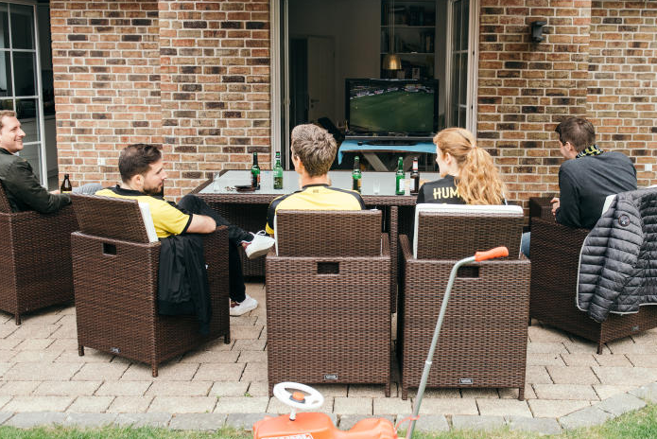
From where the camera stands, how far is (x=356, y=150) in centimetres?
797

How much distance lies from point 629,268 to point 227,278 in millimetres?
2262

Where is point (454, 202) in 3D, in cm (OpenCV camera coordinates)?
(68, -9, 394)

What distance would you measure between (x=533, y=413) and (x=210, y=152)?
3.86 metres

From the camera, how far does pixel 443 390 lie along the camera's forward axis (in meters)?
3.76

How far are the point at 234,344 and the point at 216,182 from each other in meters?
1.57

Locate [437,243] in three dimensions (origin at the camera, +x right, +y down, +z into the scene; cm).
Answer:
(53, 12, 354)

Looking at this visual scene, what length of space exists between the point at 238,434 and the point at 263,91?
3674 mm

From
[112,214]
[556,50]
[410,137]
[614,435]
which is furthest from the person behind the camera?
[410,137]

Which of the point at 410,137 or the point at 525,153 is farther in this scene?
the point at 410,137

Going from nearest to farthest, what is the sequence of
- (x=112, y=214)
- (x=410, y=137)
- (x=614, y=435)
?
1. (x=614, y=435)
2. (x=112, y=214)
3. (x=410, y=137)

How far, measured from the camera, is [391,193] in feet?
16.6

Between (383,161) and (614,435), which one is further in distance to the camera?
(383,161)

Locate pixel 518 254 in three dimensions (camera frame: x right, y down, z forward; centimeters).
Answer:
(93, 17, 356)

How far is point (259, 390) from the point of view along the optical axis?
3790mm

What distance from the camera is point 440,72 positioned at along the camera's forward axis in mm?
11462

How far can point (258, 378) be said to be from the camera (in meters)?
3.93

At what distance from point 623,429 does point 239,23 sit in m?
4.48

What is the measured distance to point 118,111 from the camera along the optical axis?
23.9ft

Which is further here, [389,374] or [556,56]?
[556,56]

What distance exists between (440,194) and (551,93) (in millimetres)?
2829

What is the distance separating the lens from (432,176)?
5.67 m

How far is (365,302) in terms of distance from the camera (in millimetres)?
3546
